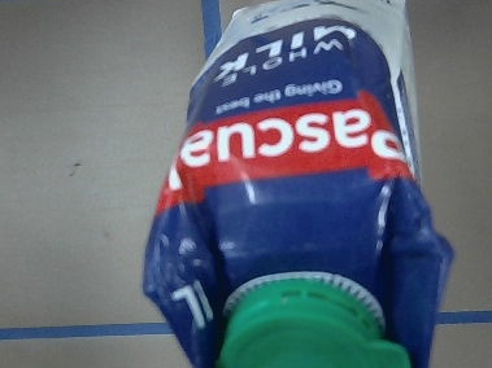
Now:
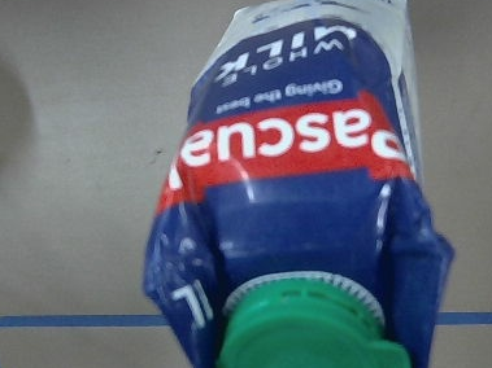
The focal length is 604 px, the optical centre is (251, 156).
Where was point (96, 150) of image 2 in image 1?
[16, 164]
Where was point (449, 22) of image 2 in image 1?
hidden
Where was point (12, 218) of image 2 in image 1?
out of view
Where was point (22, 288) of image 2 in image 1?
out of view
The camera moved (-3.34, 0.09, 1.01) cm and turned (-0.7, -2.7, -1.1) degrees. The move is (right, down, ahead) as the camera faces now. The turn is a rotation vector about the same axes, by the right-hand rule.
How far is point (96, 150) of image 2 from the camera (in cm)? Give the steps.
Same point in image 1: (16, 164)
Lens distortion: small
Corrected for the turn = (16, 164) rotated by (0.7, 2.7, 1.1) degrees = (48, 152)
Shift in x = 48 − 96 = -48 px
Pixels from centre = 48 − 251 = -203 px
Depth = (focal length × move right − pixels from centre × move ahead) ÷ shift = (604 × (-3.34) − (-203) × 1.01) ÷ (-48) = (-2017.36 − (-205.03)) ÷ (-48) = -1812.33 ÷ (-48) = 37.8 cm
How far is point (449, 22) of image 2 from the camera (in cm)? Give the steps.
Same point in image 1: hidden, so can't triangulate
Depth ≈ 32.9 cm
